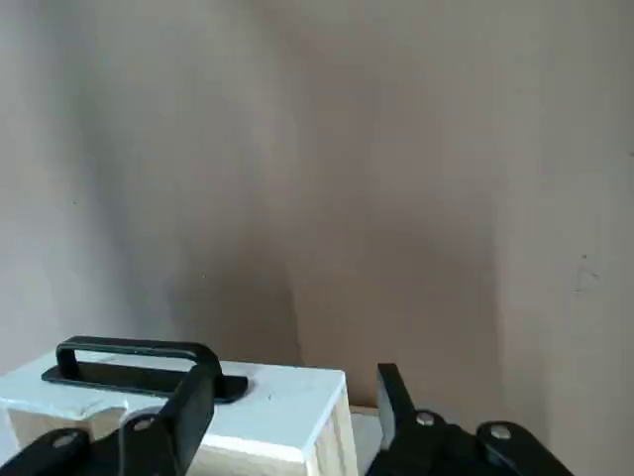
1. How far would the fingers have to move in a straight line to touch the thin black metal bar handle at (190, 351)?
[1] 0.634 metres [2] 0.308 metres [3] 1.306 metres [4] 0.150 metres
[4]
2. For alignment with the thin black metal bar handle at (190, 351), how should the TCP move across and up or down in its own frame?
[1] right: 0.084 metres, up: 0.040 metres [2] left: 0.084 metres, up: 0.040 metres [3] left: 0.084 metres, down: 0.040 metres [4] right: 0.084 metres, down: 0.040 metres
[3]
